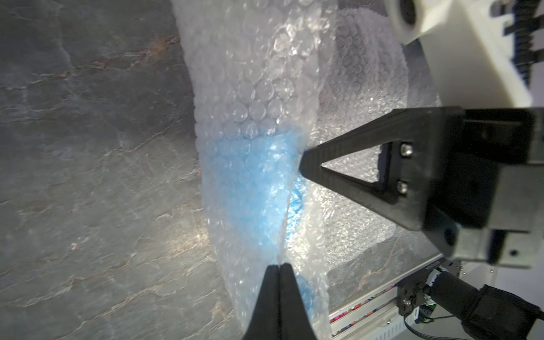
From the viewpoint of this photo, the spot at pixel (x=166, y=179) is 7.1 inches away.
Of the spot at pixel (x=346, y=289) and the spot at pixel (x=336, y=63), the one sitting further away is the spot at pixel (x=346, y=289).
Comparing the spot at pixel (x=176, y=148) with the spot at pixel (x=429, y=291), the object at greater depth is the spot at pixel (x=429, y=291).
